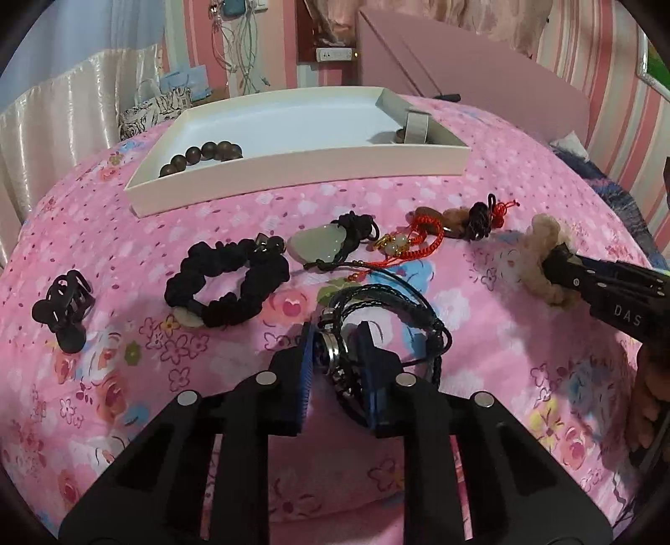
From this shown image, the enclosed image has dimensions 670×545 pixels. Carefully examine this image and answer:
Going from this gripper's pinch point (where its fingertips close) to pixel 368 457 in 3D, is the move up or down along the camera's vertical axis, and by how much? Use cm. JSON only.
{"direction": "down", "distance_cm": 4.3}

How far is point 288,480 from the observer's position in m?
0.077

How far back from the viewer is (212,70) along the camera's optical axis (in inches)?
28.15

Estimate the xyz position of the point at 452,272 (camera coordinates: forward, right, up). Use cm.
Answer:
(14.8, 7.2, -0.3)

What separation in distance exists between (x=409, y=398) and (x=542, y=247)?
0.163m

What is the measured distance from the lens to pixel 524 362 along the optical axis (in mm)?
107

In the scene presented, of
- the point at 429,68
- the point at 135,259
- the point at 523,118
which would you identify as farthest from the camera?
the point at 523,118

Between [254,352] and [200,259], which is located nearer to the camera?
[254,352]

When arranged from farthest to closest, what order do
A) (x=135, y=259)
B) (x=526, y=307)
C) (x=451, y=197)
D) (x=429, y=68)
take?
(x=429, y=68) → (x=451, y=197) → (x=135, y=259) → (x=526, y=307)

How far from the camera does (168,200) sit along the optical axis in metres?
0.180

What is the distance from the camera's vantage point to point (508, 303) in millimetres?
133

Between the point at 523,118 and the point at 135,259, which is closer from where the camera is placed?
the point at 135,259

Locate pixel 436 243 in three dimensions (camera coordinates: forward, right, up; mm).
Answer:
(154, 65, 15)

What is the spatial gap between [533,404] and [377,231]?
0.144m

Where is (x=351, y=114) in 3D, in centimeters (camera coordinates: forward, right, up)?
(32.9, 2.4, 22.2)

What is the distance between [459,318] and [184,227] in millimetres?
198

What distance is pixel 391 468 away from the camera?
8.1cm

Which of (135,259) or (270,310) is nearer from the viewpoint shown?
(270,310)

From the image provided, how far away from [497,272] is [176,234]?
231mm

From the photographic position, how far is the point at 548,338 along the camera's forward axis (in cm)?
11.5

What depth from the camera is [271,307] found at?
132 millimetres

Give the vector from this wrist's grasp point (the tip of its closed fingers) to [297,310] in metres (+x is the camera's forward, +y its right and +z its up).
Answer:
(0.001, -0.019, 0.013)

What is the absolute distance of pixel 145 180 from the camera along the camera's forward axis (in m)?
0.193

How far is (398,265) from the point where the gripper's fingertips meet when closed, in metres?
0.056

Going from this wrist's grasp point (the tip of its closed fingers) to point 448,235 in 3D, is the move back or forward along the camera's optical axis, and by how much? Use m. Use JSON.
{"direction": "forward", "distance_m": 0.039}

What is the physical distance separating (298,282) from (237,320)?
0.131ft

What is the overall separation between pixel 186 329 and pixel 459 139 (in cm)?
28.3
